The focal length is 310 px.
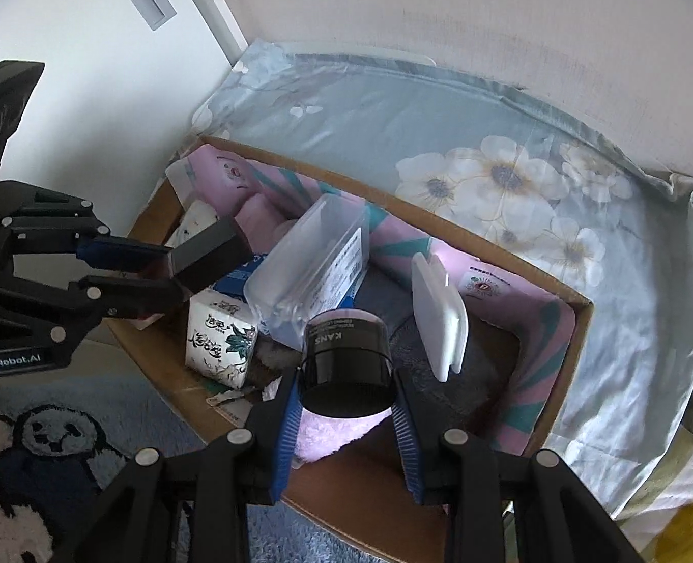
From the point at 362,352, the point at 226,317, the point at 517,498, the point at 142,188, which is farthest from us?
the point at 142,188

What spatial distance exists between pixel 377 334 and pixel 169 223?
23.3 centimetres

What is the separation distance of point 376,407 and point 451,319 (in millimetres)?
68

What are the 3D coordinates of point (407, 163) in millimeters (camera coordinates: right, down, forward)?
(66, -128, 319)

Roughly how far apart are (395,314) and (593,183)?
29.0cm

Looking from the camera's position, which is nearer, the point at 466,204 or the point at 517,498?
the point at 517,498

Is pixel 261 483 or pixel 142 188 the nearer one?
pixel 261 483

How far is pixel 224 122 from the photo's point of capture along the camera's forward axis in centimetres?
41.0

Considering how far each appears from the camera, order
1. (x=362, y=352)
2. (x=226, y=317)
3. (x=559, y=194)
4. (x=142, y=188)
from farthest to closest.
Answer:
(x=142, y=188) → (x=559, y=194) → (x=226, y=317) → (x=362, y=352)

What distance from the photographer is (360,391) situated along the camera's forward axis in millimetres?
106

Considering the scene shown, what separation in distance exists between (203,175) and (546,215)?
33.5 cm

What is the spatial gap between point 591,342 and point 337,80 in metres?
0.460

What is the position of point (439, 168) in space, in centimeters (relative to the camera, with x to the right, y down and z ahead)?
(9.9, -12.1, 30.9)

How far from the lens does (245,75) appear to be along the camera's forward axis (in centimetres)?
41.0

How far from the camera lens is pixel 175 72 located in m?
0.348

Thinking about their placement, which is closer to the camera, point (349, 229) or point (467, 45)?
point (349, 229)

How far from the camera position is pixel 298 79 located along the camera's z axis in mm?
414

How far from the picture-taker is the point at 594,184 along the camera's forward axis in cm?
26.8

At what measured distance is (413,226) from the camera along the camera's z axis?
0.592ft

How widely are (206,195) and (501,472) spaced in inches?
11.41

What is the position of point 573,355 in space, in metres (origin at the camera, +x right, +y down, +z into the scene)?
(0.123, 0.038, 0.133)

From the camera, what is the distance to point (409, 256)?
0.684 ft

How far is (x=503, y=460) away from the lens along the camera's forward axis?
66 mm
